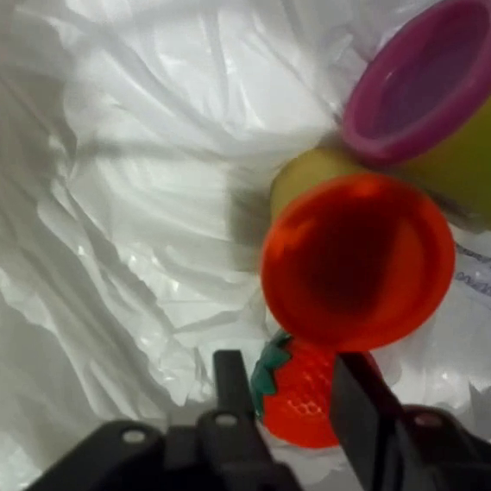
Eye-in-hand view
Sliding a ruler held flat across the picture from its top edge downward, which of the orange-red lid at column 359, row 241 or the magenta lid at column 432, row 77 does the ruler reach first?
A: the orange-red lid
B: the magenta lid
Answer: B: the magenta lid
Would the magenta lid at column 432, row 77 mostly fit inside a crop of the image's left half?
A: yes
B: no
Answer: B: no
